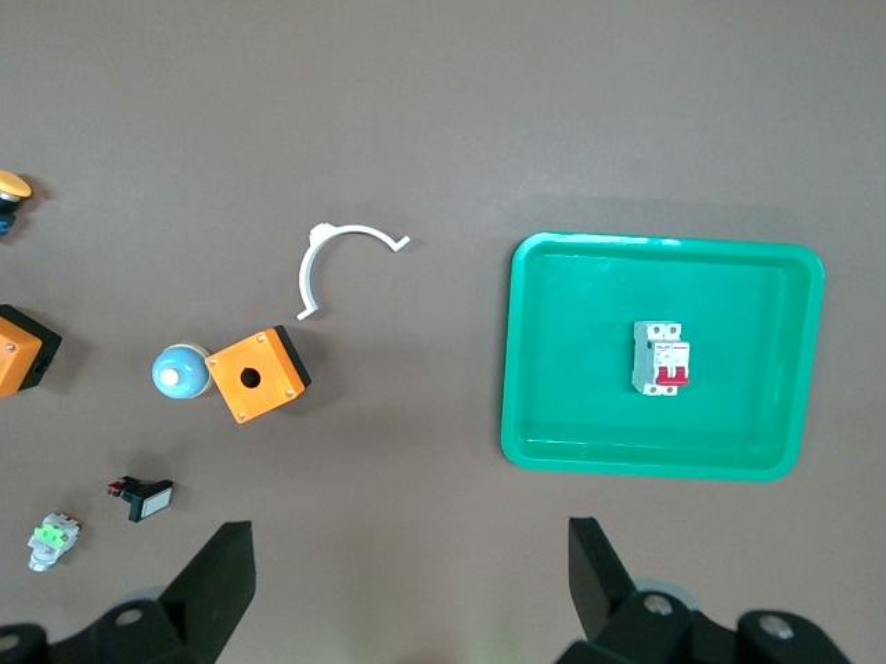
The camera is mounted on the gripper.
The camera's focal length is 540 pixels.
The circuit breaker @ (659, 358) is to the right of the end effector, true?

yes

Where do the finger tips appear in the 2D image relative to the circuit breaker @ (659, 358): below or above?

below

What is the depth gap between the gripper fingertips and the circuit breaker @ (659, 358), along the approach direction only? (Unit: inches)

about 14.7in

